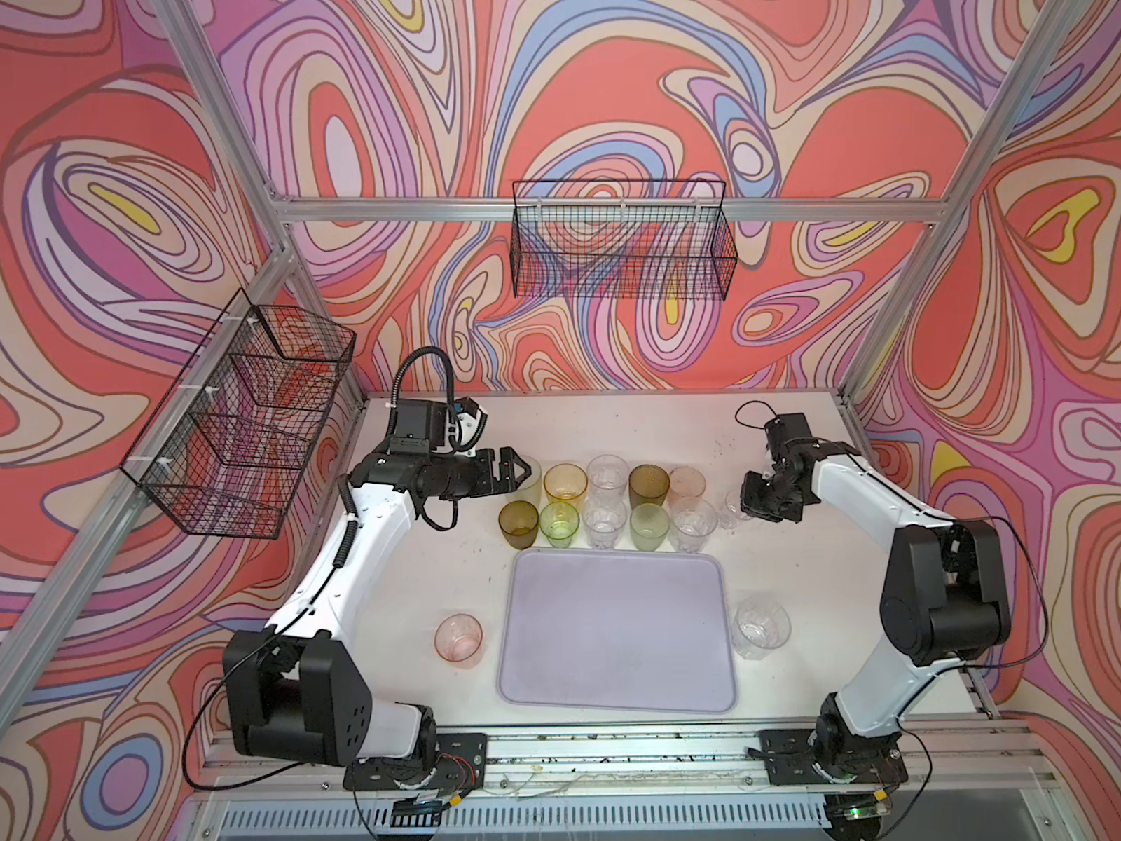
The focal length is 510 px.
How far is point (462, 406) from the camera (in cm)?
75.2
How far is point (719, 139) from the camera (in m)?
0.857
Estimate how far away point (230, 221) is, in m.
0.827
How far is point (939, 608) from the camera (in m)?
0.491
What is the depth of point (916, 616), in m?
0.490
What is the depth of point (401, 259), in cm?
100.7
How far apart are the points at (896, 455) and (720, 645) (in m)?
0.592
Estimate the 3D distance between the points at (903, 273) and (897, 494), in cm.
66.7
